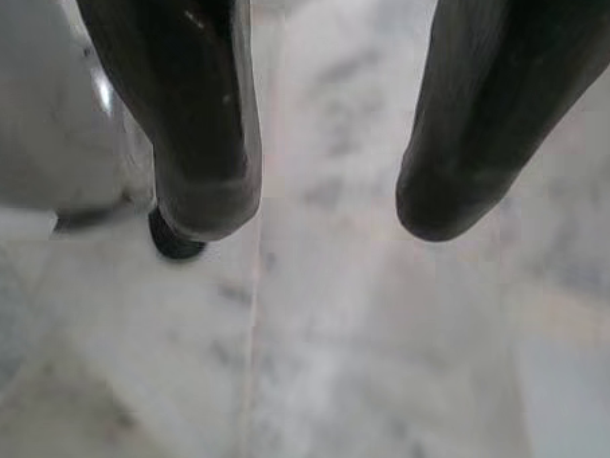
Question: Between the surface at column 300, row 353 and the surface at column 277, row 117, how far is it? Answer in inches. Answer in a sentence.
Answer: The distance of the surface at column 277, row 117 from the surface at column 300, row 353 is about 11.0 inches.

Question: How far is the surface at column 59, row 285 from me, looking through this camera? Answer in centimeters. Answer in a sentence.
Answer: The surface at column 59, row 285 has a depth from the camera of 59.2 centimeters.

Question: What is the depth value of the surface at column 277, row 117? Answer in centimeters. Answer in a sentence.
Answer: Measured from the camera, the surface at column 277, row 117 is 62.4 centimeters away.

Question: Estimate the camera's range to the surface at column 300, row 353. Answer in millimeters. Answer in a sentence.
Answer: The distance from the camera to the surface at column 300, row 353 is 621 millimeters.

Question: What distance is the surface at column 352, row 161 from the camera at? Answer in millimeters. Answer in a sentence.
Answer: The distance between the lens and the surface at column 352, row 161 is 634 millimeters.

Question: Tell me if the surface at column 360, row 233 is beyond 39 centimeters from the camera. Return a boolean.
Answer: true

